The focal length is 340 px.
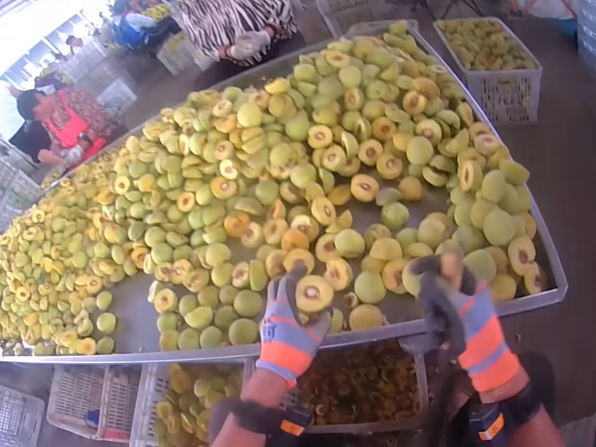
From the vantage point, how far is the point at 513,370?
29.1 cm

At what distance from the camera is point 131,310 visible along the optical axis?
2.910 feet

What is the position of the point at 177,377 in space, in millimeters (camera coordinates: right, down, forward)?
(-342, 442, 862)

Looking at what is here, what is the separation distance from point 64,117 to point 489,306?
245.1cm

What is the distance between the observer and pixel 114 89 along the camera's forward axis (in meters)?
3.358

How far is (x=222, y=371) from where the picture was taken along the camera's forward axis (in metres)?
0.883

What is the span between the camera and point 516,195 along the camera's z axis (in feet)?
1.724

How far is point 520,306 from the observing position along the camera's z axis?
0.452 m

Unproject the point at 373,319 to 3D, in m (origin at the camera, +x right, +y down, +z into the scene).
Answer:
(0.135, 0.163, 0.567)

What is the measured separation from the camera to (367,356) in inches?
32.60

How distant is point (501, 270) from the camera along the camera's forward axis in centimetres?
49.0

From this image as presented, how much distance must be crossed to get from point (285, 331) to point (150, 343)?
22.50 inches

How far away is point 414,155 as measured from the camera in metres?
0.703

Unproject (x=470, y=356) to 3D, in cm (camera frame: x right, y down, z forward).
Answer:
(18.9, 13.1, 31.0)

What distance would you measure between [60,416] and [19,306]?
49.7cm
